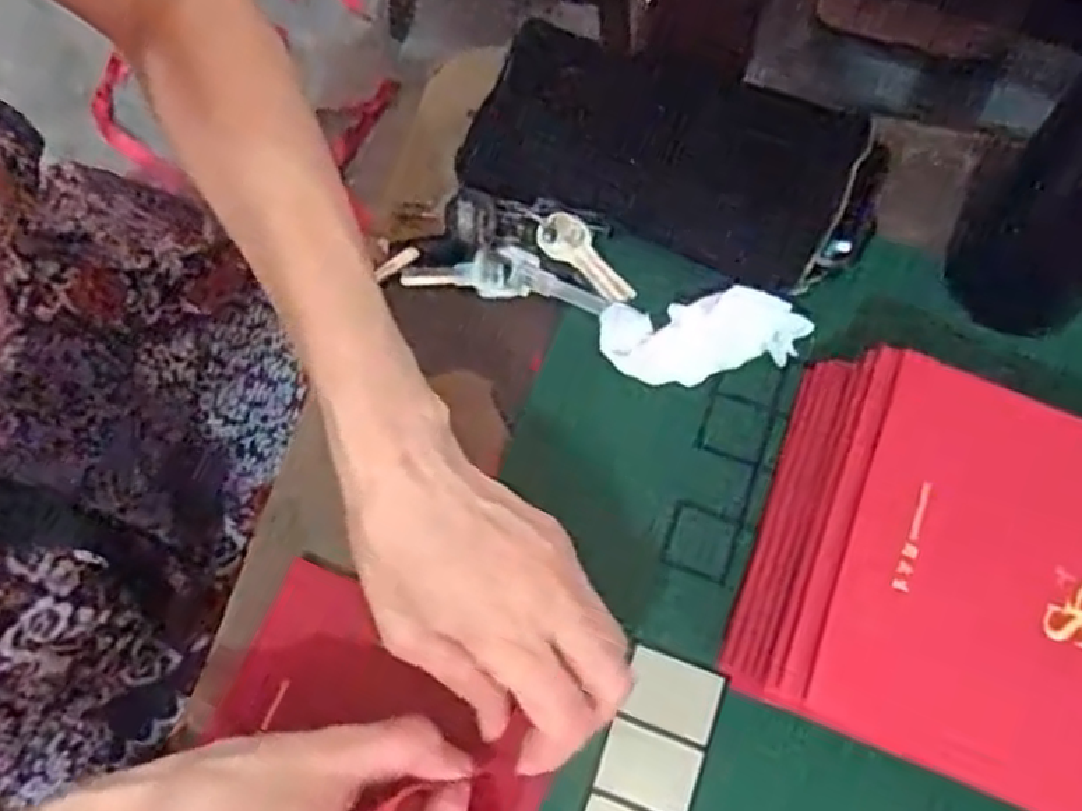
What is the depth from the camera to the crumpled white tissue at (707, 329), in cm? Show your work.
Edges: (602, 353), (811, 321)
Real span parallel to the image plane ≈ 10.1 cm
Span in pixels = √((811 − 602)² + (353 − 321)²) = 211 px
Focal length ≈ 960 px
Distance = focal length × real span ÷ span in pixels = 960 × 10.1 ÷ 211 = 46.0 cm
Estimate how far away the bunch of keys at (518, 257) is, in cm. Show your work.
Edges: (383, 263), (633, 300)
Real span parallel to the image plane ≈ 12.8 cm
Span in pixels = √((633 − 383)² + (300 − 263)²) = 253 px
Distance = focal length × real span ÷ span in pixels = 960 × 12.8 ÷ 253 = 48.6 cm
